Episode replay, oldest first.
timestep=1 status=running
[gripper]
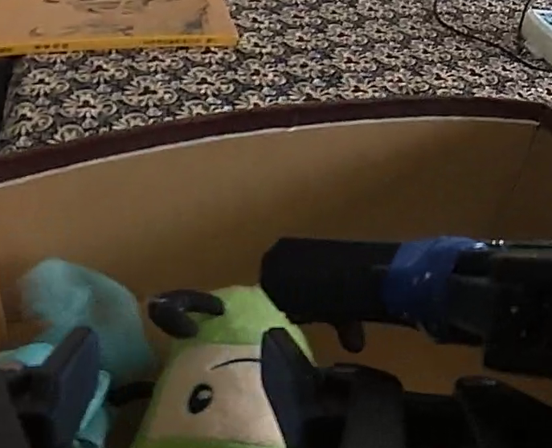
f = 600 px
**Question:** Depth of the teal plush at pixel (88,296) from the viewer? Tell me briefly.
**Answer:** Roughly 24.0 centimeters.

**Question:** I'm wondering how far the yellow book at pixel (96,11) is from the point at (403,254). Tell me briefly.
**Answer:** Looks like 48.3 centimeters.

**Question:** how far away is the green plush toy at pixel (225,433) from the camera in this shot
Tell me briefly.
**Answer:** The green plush toy at pixel (225,433) sits about 19.9 centimeters away.

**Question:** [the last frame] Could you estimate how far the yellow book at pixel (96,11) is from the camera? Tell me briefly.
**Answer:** Roughly 51.7 centimeters from the viewpoint.

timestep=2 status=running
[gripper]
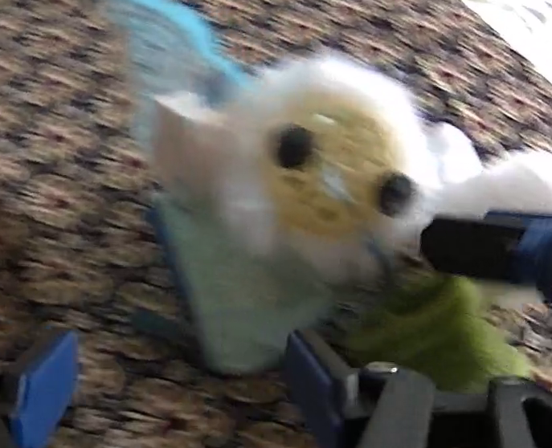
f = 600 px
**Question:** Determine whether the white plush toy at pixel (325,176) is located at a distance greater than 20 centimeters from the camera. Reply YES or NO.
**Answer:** YES.

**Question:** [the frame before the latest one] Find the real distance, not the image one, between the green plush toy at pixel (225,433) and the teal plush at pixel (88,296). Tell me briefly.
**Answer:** 8.5 centimeters or so.

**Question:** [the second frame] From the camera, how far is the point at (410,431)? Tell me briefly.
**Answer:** I'd estimate 8.3 centimeters.

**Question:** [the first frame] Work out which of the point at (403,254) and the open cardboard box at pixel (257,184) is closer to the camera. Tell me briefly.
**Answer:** The point at (403,254) is the nearer one.

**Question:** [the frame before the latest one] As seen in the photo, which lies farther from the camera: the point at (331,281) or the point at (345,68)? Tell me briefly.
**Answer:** That would be the point at (345,68).

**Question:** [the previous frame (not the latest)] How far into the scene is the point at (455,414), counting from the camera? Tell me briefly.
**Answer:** Somewhere near 9.0 centimeters.

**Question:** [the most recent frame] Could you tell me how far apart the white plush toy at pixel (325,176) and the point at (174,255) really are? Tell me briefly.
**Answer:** ~8.7 centimeters

